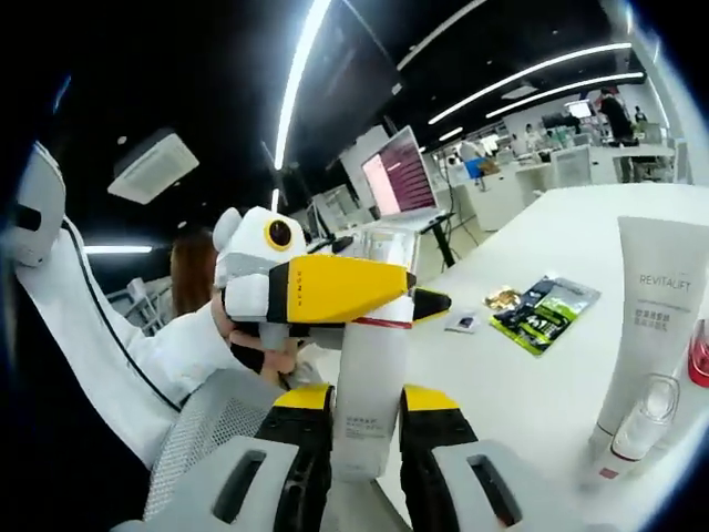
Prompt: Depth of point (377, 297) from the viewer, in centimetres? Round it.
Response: around 8 centimetres

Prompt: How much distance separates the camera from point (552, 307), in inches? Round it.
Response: around 10 inches

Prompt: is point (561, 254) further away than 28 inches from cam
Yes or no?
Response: no

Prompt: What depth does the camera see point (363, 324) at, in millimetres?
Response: around 94 millimetres

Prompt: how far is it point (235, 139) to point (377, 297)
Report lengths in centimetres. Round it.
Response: around 330 centimetres

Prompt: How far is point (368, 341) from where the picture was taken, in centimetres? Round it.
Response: around 9 centimetres

